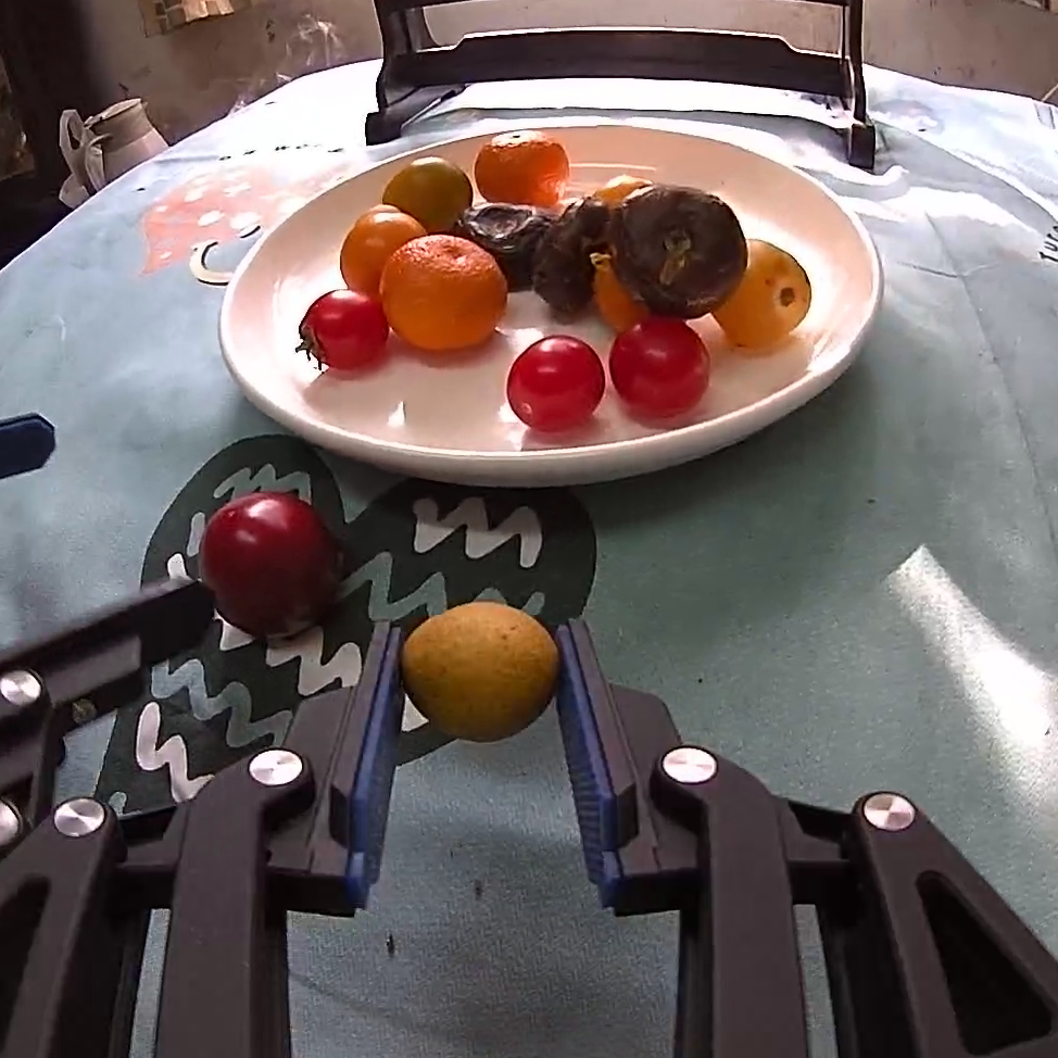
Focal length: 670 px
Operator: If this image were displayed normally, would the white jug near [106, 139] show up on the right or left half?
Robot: Left
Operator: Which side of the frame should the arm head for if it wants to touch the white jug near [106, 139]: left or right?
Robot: Left
